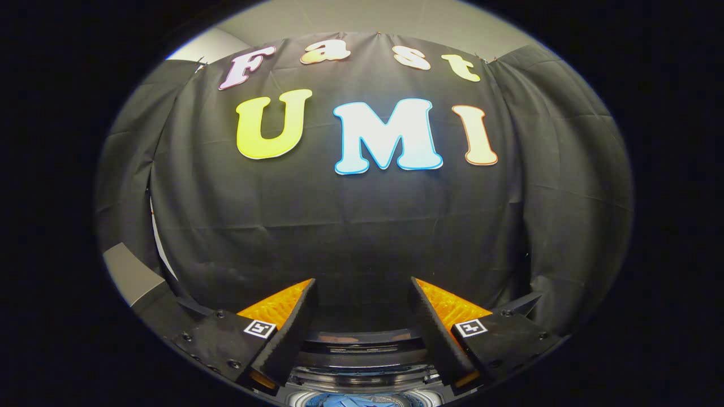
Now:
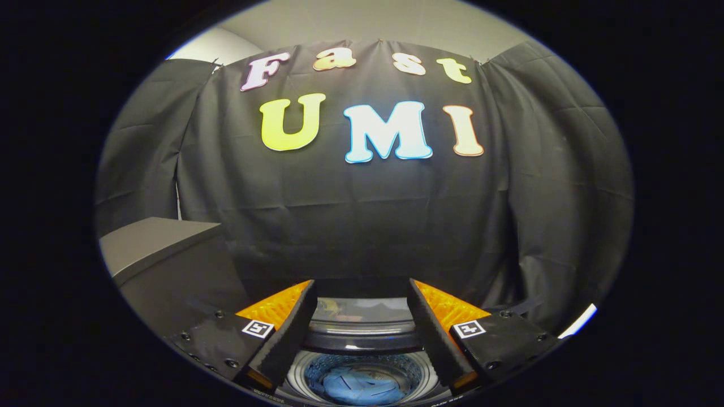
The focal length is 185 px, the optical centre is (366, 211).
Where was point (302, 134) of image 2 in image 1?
[283, 138]
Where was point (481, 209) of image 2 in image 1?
[492, 226]
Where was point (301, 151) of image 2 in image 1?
[282, 159]
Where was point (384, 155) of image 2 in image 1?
[384, 164]
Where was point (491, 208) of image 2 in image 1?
[503, 224]
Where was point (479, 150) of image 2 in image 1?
[493, 158]
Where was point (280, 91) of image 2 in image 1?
[261, 88]
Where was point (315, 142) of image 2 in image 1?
[298, 148]
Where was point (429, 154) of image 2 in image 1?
[438, 163]
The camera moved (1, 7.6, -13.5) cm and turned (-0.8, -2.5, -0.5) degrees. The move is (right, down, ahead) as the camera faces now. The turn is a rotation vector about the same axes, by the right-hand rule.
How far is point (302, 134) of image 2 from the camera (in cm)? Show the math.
In image 1: (283, 138)
Lens distortion: too large to triangulate
Depth by eye ≈ 71.2 cm
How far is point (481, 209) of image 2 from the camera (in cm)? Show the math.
In image 1: (492, 226)
Lens distortion: too large to triangulate
Depth by eye ≈ 73.9 cm
